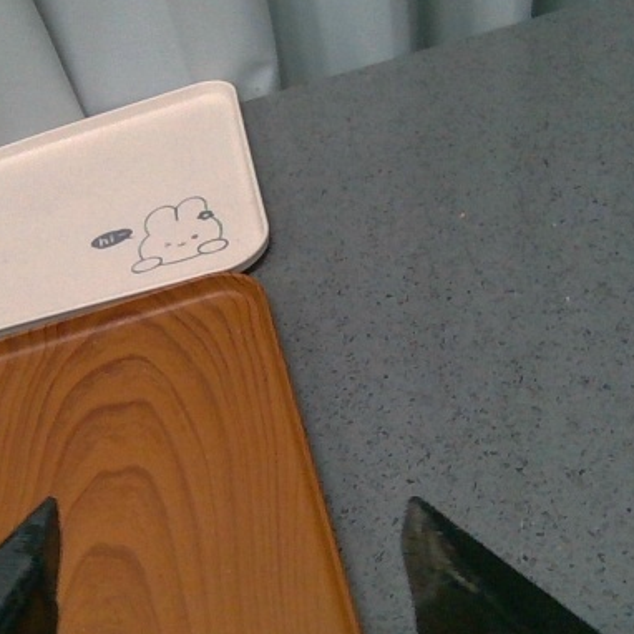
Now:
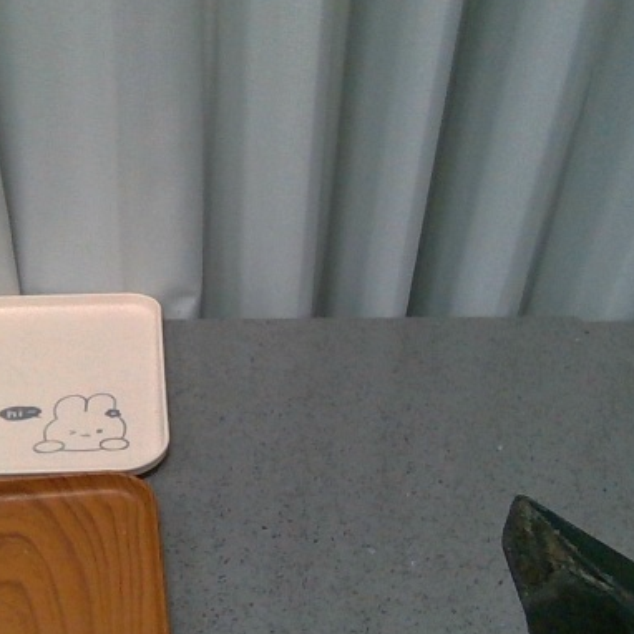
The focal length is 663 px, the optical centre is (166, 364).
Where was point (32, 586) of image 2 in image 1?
[157, 401]
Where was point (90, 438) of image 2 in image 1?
[187, 246]
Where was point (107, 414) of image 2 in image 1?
[199, 217]
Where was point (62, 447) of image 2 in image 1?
[160, 262]
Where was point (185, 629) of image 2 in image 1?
[318, 414]
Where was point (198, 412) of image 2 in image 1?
[297, 192]
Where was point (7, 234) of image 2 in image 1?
[53, 54]
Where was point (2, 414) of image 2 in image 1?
[94, 243]
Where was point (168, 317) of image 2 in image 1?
[246, 98]
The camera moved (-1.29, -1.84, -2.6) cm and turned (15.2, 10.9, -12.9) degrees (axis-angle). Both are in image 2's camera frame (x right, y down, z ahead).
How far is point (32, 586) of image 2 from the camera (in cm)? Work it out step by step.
Match in image 1: (157, 401)
Lens distortion: small
Corrected for the turn = (157, 401) rotated by (-15.2, -10.9, 12.9) degrees = (-4, 568)
Shift in x = -4 − 32 = -36 px
Pixels from centre = -4 − 166 = -170 px
Depth = (focal length × move right − pixels from centre × move ahead) / shift = (663 × (-1.29) − (-170) × (-2.6)) / (-36) = (-855.27 − 442) / (-36) = -1297.27 / (-36) = 36.0 cm
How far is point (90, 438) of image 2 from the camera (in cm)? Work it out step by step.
Match in image 1: (187, 246)
Lens distortion: small
Corrected for the turn = (187, 246) rotated by (-15.2, -10.9, 12.9) degrees = (67, 415)
Shift in x = 67 − 90 = -23 px
Pixels from centre = 67 − 166 = -99 px
Depth = (focal length × move right − pixels from centre × move ahead) / shift = (663 × (-1.29) − (-99) × (-2.6)) / (-23) = (-855.27 − 257.4) / (-23) = -1112.67 / (-23) = 48.4 cm
